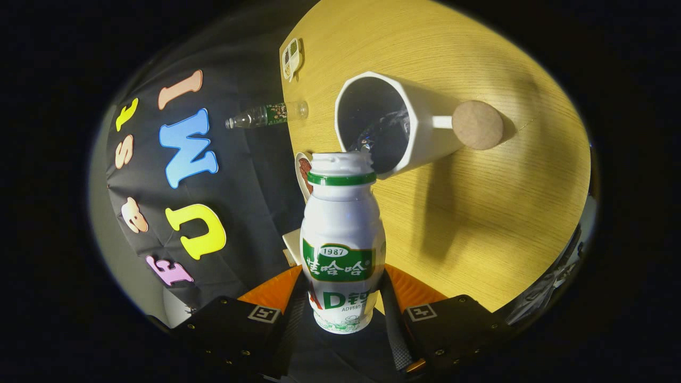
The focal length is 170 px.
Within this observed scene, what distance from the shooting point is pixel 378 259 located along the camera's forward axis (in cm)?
10.1

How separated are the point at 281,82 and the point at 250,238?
846mm

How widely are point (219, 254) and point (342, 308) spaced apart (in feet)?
2.81

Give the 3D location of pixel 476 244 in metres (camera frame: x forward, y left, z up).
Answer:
(0.146, -0.143, -0.058)

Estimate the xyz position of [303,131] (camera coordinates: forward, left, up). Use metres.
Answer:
(0.469, 0.127, 0.226)

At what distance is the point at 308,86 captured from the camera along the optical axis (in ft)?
1.11

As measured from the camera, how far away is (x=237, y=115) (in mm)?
312

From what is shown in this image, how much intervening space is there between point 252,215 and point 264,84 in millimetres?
696

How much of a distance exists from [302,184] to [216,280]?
800mm

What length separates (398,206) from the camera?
0.24 m

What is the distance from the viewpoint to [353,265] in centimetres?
9.1

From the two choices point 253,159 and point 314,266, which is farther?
point 253,159

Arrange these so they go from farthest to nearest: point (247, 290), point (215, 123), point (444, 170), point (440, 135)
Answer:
point (247, 290) > point (215, 123) > point (444, 170) > point (440, 135)

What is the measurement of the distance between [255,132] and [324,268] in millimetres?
741

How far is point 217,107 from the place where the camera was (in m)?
0.49

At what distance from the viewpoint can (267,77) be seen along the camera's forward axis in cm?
54.6

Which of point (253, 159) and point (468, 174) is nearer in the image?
point (468, 174)

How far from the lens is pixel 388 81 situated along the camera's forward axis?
0.220 ft

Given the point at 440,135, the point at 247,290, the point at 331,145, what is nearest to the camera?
the point at 440,135

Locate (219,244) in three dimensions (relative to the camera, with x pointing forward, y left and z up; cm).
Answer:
(64.2, 60.4, -25.5)

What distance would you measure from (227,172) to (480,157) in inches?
31.18

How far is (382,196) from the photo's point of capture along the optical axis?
0.886ft

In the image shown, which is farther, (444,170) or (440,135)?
(444,170)
